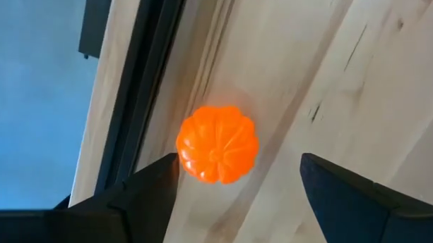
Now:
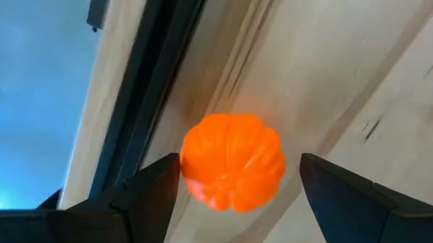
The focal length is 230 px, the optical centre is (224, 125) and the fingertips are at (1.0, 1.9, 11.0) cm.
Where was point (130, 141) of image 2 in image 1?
[127, 137]
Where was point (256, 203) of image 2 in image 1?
[239, 173]
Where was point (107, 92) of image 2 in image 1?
[106, 100]
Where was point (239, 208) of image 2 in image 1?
[225, 179]
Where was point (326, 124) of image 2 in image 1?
[280, 111]
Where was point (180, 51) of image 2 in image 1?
[164, 53]
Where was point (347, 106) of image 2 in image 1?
[293, 95]
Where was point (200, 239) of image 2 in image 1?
[192, 222]
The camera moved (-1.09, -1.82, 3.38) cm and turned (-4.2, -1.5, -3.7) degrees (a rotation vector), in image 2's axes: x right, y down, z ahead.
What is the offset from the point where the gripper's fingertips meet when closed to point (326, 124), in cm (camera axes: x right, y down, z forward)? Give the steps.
Match in image 1: (280, 111)
Lens distortion: small
Corrected for the turn = (280, 111) rotated by (4.2, 1.5, 3.7) degrees = (288, 98)
Shift in x = 288 − 326 = -38 px
Pixels from centre = 288 − 224 = 64 px
Depth = (focal length × move right − pixels from centre × move ahead) ÷ shift = (230 × (-1.09) − 64 × 3.38) ÷ (-38) = (-250.7 − 216.32) ÷ (-38) = -467.02 ÷ (-38) = 12.3 cm
Right of the camera = (x − centre x) × depth ÷ focal length = (326 − 224) × 12.3 ÷ 230 = 5.5 cm
Down from the camera = (y − centre y) × depth ÷ focal length = (124 − 125) × 12.3 ÷ 230 = -0.1 cm
Offset = (right, down, depth) − fingertips = (5.5, -0.1, 12.3) − (1.0, 1.9, 11.0) = (4.5, -2.0, 1.3) cm
Between the fingers? no
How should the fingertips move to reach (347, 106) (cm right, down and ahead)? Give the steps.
Match in image 1: (293, 95)
Lens distortion: small
Corrected for the turn = (293, 95) rotated by (4.2, 1.5, 3.7) degrees = (303, 82)
Shift in x = 303 − 347 = -44 px
Pixels from centre = 303 − 224 = 79 px
Depth = (focal length × move right − pixels from centre × move ahead) ÷ shift = (230 × (-1.09) − 79 × 3.38) ÷ (-44) = (-250.7 − 267.02) ÷ (-44) = -517.72 ÷ (-44) = 11.8 cm
Right of the camera = (x − centre x) × depth ÷ focal length = (347 − 224) × 11.8 ÷ 230 = 6.3 cm
Down from the camera = (y − centre y) × depth ÷ focal length = (106 − 125) × 11.8 ÷ 230 = -1.0 cm
Offset = (right, down, depth) − fingertips = (6.3, -1.0, 11.8) − (1.0, 1.9, 11.0) = (5.3, -2.9, 0.8) cm
Between the fingers? no
